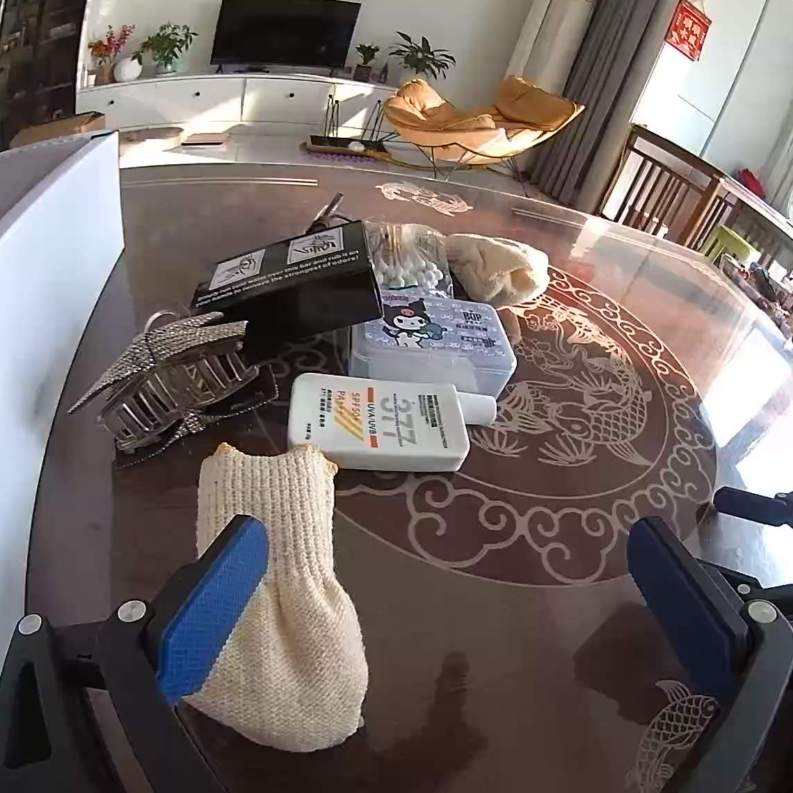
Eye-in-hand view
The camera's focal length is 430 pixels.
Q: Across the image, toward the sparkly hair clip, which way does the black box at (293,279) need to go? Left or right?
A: left
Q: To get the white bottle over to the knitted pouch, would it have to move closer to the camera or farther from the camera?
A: closer
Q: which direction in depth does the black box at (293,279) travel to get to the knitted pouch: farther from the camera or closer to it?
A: closer
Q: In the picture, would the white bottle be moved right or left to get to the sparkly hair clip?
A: left
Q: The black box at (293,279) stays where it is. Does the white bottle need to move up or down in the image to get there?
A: up
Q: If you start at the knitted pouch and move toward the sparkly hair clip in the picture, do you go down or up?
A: up
